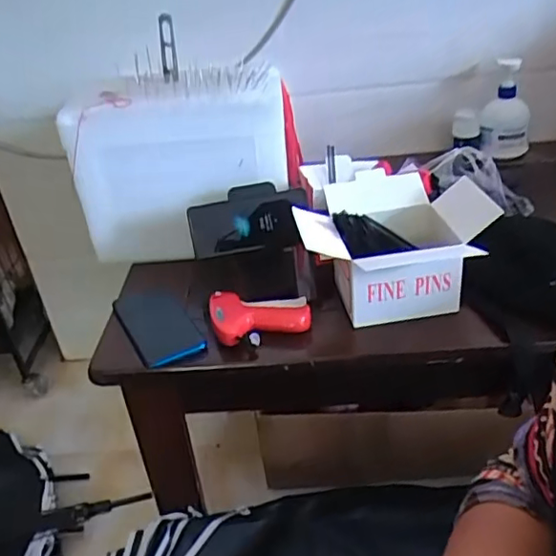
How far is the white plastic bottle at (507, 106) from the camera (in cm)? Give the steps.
Edges: (504, 58), (504, 160)
Physical size ≈ 16.7 cm
Size in the image = 160 − 58 = 102 px
Focal length ≈ 590 px
Distance from the camera = focal length × physical size ÷ size in the image = 590 × 16.7 ÷ 102 = 96.6 cm
